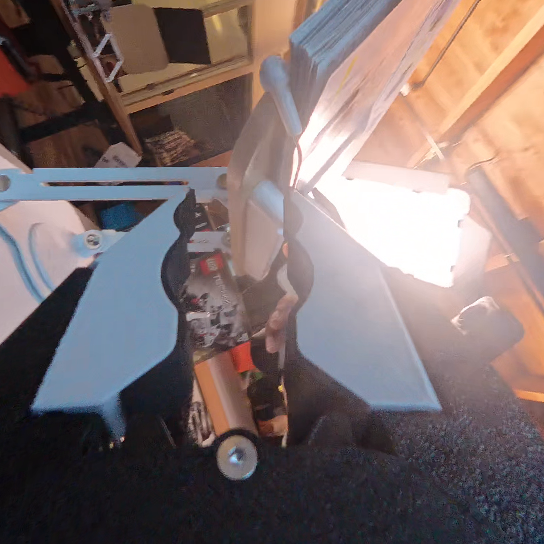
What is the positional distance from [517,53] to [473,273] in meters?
2.55

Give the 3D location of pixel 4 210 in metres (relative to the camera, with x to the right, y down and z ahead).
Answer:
(-0.176, -0.041, 0.219)

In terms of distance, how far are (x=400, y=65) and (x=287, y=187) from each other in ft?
0.44

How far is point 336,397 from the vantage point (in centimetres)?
7.1

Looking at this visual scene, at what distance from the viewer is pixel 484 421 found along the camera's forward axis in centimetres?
6.7

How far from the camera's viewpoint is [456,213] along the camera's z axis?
584 mm

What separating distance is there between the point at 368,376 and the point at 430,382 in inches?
0.44

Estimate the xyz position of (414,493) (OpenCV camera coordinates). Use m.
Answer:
(0.019, 0.029, 0.054)

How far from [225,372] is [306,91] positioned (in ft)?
3.62

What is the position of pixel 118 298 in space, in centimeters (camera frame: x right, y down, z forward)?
(-3.7, 0.6, 8.4)

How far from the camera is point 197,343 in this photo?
591 mm

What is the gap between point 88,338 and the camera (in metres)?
0.07

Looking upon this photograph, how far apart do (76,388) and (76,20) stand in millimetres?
1777

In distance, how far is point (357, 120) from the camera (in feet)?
0.76

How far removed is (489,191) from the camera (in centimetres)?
287.8

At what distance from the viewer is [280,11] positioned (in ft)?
13.44

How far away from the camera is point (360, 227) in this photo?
2.400 ft
